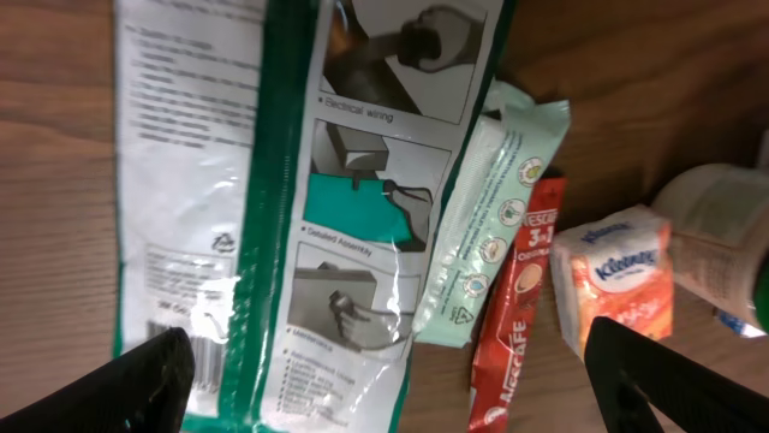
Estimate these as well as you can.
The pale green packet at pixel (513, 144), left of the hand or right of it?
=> right
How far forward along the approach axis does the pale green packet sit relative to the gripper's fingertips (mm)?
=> 83
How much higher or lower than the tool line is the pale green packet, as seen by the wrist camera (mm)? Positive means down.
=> -31
